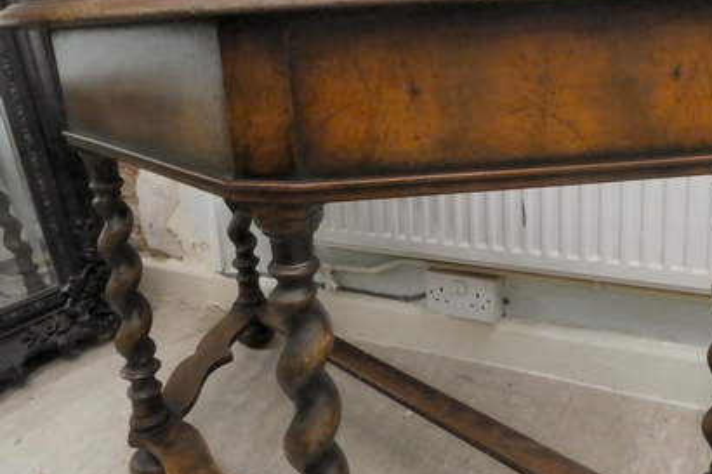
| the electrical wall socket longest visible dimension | 0.5 ft. |
